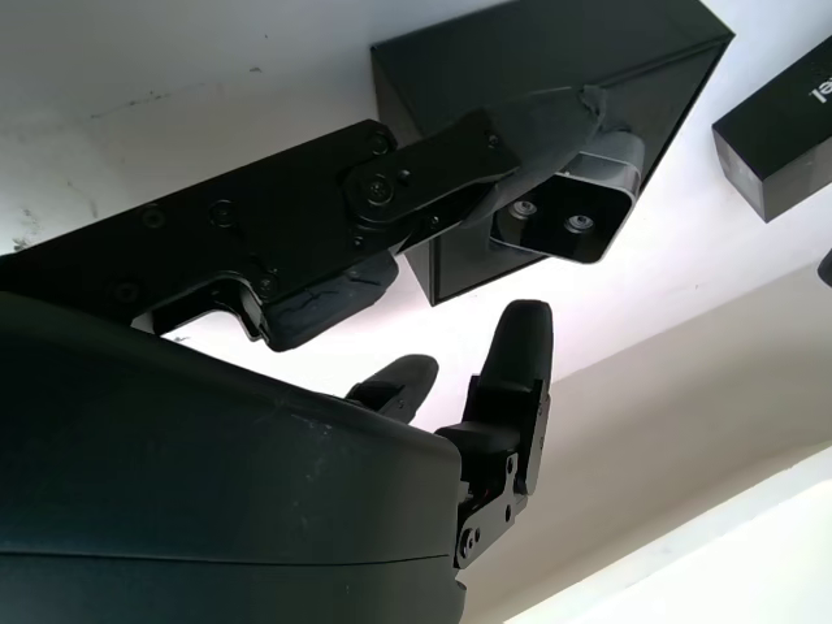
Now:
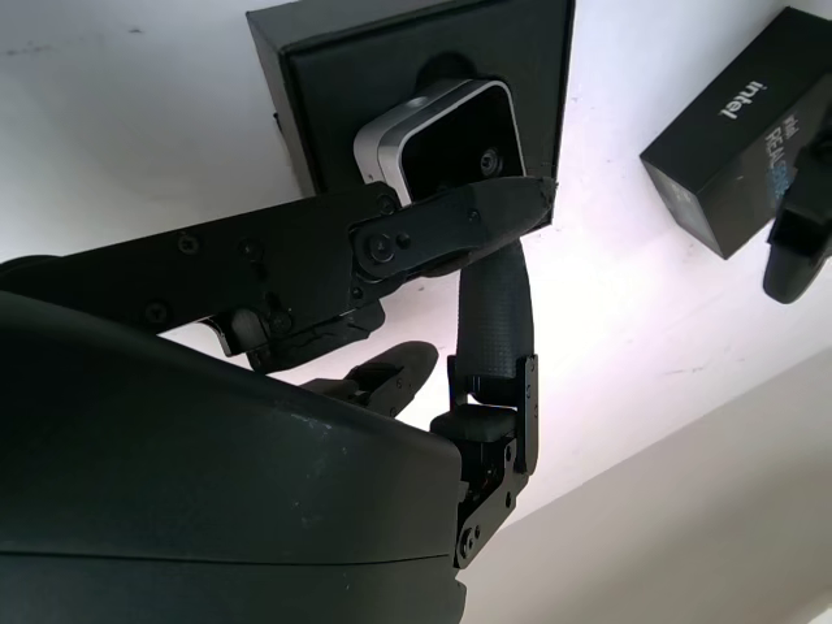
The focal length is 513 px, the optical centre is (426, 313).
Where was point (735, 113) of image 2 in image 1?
[824, 96]
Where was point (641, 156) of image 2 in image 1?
[713, 126]
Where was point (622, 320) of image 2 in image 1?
[646, 257]
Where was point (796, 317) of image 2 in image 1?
[800, 240]
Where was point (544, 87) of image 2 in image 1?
[662, 128]
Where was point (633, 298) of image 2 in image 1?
[662, 239]
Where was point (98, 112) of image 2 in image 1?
[208, 145]
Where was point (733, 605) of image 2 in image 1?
[681, 469]
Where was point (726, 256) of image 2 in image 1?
[767, 220]
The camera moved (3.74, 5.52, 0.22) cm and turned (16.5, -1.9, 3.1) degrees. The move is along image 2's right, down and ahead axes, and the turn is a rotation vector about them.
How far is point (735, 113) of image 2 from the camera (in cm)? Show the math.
Match in image 1: (824, 96)
Lens distortion: small
Without the rotation = (824, 96) rotated by (-16.5, 1.9, -3.1) degrees = (811, 232)
Shift in y = 232 - 113 = 119 px
Pixels from centre = 232 - 313 = -81 px
Depth = (focal length * move down - pixels from centre * move ahead) / shift = (513 * 5.52 - (-81) * 0.22) / 119 = (2831.76 - (-17.82)) / 119 = 2849.58 / 119 = 23.9 cm
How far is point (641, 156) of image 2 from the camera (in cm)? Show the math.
Match in image 1: (713, 126)
Lens distortion: small
Without the rotation = (713, 126) rotated by (-16.5, 1.9, -3.1) degrees = (710, 265)
Shift in y = 265 - 156 = 109 px
Pixels from centre = 265 - 313 = -48 px
Depth = (focal length * move down - pixels from centre * move ahead) / shift = (513 * 5.52 - (-48) * 0.22) / 109 = (2831.76 - (-10.56)) / 109 = 2842.32 / 109 = 26.1 cm
